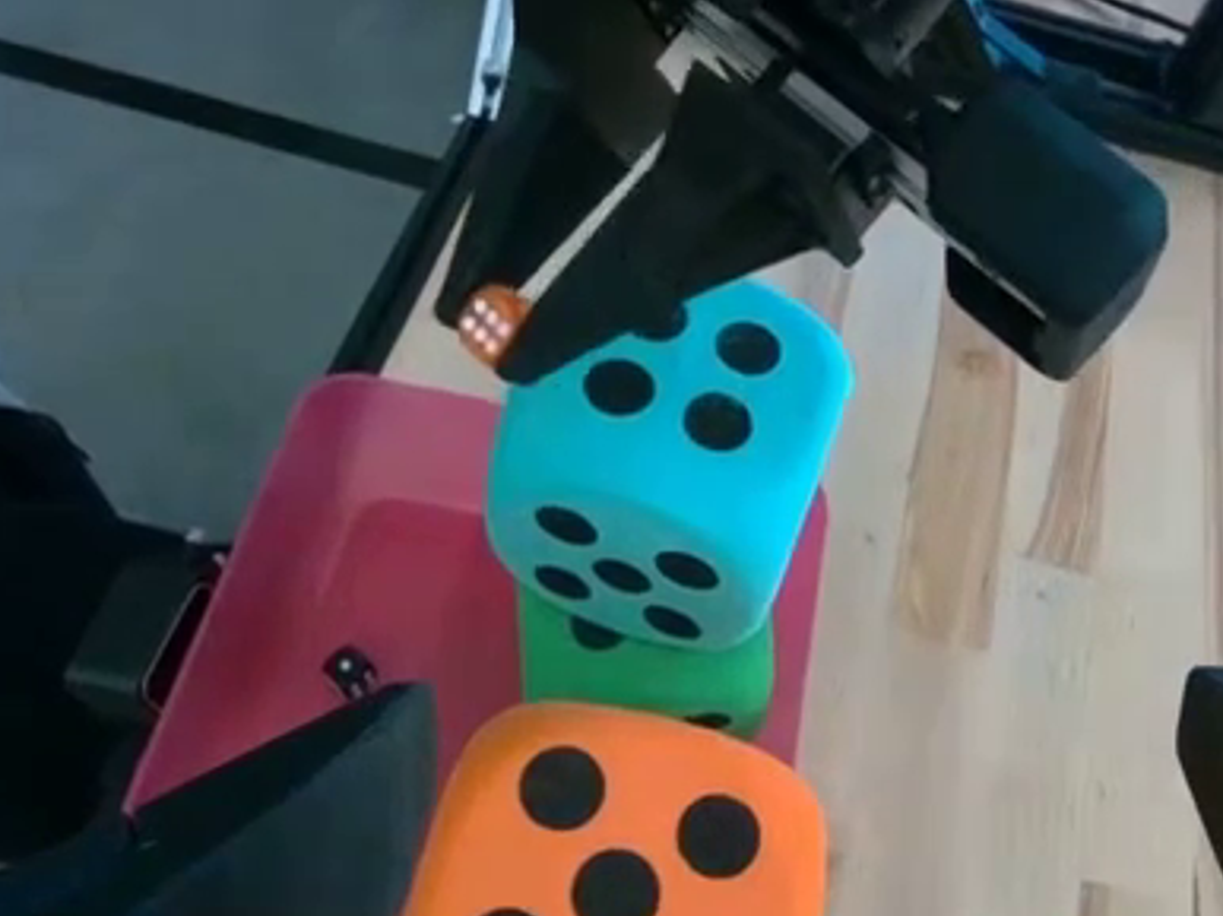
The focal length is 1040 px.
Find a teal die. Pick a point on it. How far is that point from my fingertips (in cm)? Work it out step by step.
Where the fingertips would meet: pixel (835, 736), depth ≈ 10.9 cm
Teal die: pixel (670, 458), depth ≈ 24.6 cm
Ahead = object depth − fingertip depth = 24.6 − 10.9 = 13.7 cm
Right of the fingertips ≈ -2.6 cm
Down from the fingertips ≈ -4.3 cm
Distance = √(ahead² + right² + down²) = √(13.7² + (-2.6)² + (-4.3)²) = 14.6 cm
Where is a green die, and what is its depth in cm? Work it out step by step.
Location: (647, 673)
Opposite edges: (525, 648), (770, 683)
Span in the image = √((770 − 525)² + (683 − 648)²) = 247 px
Actual span ≈ 7.5 cm
Depth = focal length × actual span / span in the image = 1040 × 7.5 / 247 = 31.6 cm
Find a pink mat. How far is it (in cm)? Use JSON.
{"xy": [378, 629], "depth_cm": 38.0}
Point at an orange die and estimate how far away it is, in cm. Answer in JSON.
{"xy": [603, 901], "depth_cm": 19.7}
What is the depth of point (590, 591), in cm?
28.6
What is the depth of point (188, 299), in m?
1.423
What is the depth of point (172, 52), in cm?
165.8
